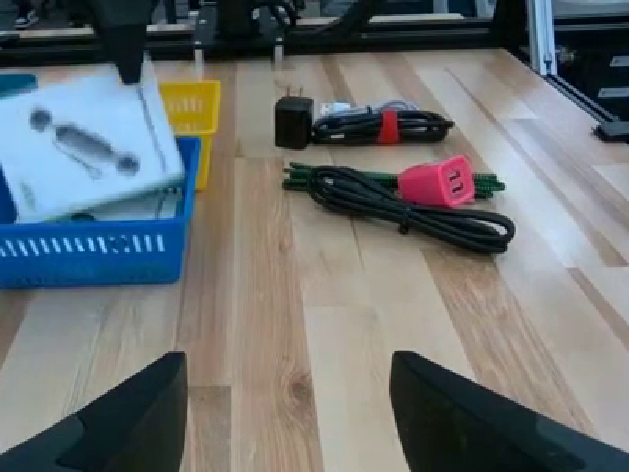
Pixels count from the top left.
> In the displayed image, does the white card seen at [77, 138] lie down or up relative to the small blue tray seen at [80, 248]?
up
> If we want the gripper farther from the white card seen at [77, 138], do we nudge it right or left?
right
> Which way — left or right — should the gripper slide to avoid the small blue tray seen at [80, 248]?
right
